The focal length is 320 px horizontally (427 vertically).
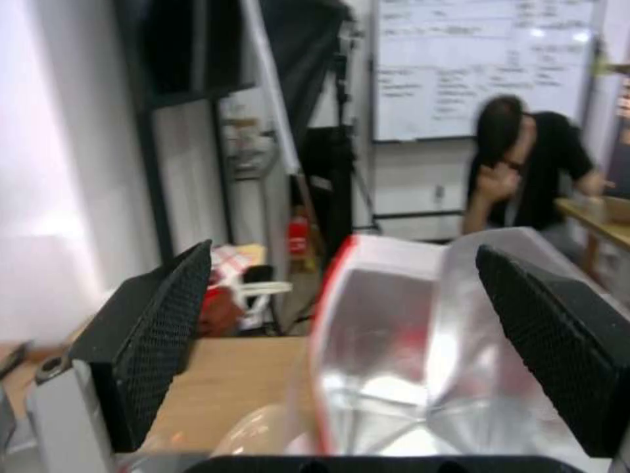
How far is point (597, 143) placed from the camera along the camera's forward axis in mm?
2434

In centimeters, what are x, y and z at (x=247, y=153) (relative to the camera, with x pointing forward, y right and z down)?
(175.6, -37.3, -33.8)

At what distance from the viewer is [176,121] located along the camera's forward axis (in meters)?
1.030

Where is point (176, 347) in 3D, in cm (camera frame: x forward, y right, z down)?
(9.3, -4.1, 2.5)

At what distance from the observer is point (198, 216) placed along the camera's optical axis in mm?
1198

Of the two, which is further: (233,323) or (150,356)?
(233,323)

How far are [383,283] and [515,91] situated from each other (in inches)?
106.54

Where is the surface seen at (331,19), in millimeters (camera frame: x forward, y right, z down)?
(1167, 58, -595)

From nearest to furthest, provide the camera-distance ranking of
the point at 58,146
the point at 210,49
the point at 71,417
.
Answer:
the point at 71,417 → the point at 58,146 → the point at 210,49

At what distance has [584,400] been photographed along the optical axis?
0.235ft

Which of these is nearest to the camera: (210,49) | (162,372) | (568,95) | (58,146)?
(162,372)

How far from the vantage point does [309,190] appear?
2.706m

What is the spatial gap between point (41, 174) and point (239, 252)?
72.6cm

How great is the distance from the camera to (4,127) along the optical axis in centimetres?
62.1

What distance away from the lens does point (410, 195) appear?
3.007 meters

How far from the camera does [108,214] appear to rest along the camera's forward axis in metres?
0.748

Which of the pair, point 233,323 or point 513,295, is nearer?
point 513,295

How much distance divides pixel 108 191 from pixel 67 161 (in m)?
0.115

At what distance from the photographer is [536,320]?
88 millimetres

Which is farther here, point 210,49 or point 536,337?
point 210,49

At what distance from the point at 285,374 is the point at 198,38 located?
2.326ft

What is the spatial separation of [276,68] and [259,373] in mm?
775

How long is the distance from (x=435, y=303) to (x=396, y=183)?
2.717 metres
